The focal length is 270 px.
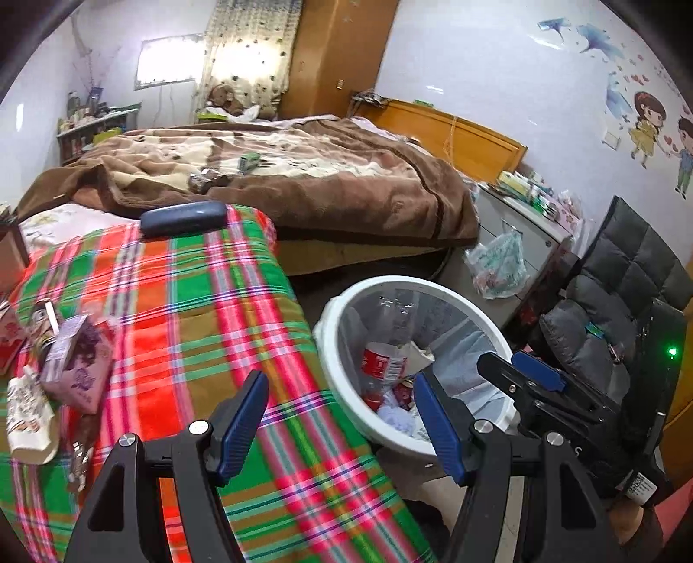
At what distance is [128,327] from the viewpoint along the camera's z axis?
20.6 cm

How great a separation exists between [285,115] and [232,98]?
546mm

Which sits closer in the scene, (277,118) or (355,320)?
(355,320)

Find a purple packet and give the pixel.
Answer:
(82,364)

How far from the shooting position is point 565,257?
0.546m

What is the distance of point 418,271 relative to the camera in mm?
1048

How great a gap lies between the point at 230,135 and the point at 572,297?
167.7 cm

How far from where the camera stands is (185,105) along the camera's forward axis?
159.8 cm

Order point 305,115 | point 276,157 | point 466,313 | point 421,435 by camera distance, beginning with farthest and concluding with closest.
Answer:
point 305,115, point 276,157, point 466,313, point 421,435

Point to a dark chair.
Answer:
[607, 312]

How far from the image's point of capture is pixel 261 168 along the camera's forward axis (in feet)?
2.551

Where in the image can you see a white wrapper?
(28, 416)

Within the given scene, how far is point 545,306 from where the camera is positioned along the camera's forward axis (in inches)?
24.74

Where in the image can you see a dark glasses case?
[184, 218]

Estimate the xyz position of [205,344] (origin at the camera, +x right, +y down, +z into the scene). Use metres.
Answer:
(-0.126, 0.037, 0.218)

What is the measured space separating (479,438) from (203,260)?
13.07 inches

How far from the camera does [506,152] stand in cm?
98.9

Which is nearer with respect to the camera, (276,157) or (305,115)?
(276,157)

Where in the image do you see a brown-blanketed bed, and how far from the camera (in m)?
[303, 191], 0.637 m

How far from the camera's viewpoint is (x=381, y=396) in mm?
360

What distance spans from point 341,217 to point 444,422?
675mm

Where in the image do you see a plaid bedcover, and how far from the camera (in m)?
(182, 312), 0.237 m

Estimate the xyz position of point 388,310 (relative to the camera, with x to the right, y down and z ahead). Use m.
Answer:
(0.063, 0.009, 0.368)
